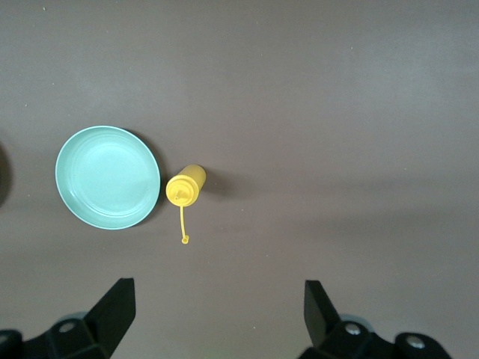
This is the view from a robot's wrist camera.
Operator: Facing the same way as the lens, would the mint-green plate seen at x=107, y=172 be off to your left or right?
Robot: left
Operator: To set a sponge in the opposite half of the image from the mint-green plate seen at x=107, y=172, should the robot put it in the right or left half?
Robot: right
